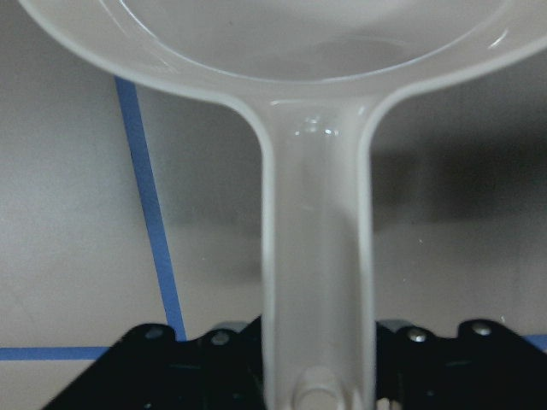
Question: What's the spatial distance between the surface at (82,113) and the surface at (497,30)? Report lengths in cm.
Answer: 19.6 cm

Question: Which one is deeper in the image, the surface at (497,30) or the surface at (194,312)?
Answer: the surface at (194,312)

Question: does the camera sit more than 30 cm from the surface at (82,113)
Answer: nope

